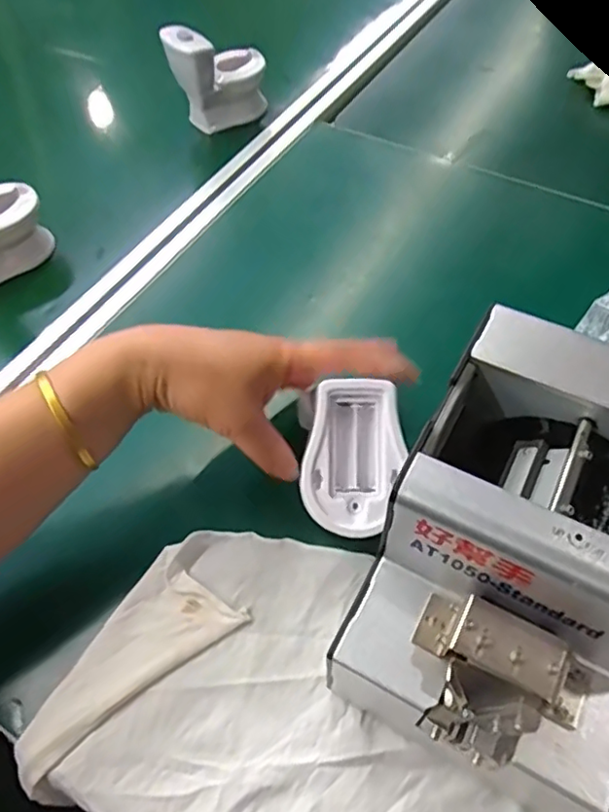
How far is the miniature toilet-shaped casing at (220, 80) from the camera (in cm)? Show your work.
Opposite edges: (204, 36), (204, 133)
Physical size ≈ 10.5 cm
Size in the image = 133 - 36 = 97 px
Focal length ≈ 600 px
Distance = focal length · physical size / size in the image = 600 · 10.5 / 97 = 64.9 cm
